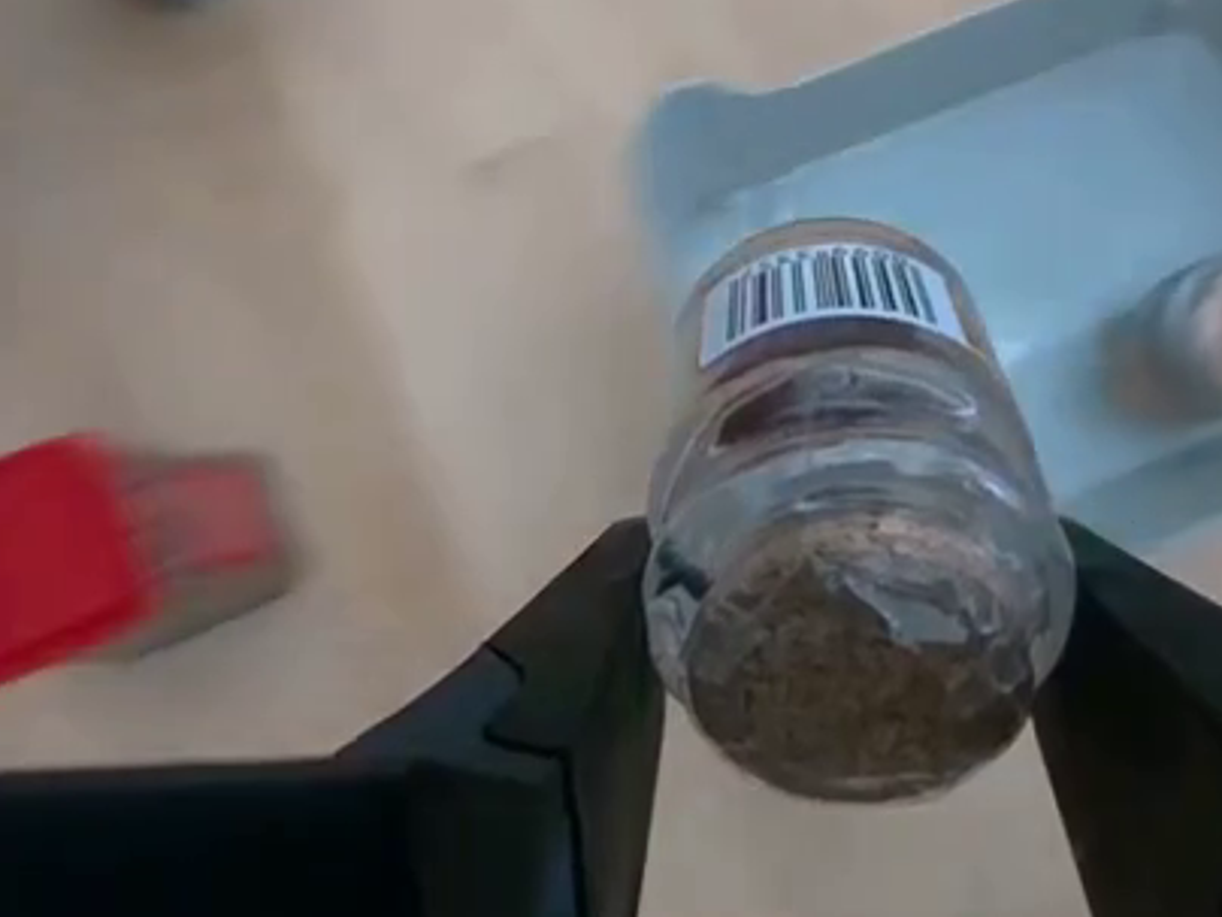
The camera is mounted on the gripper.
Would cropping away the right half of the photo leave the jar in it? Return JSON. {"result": "no"}
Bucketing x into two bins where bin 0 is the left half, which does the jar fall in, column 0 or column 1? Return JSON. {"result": "column 1"}
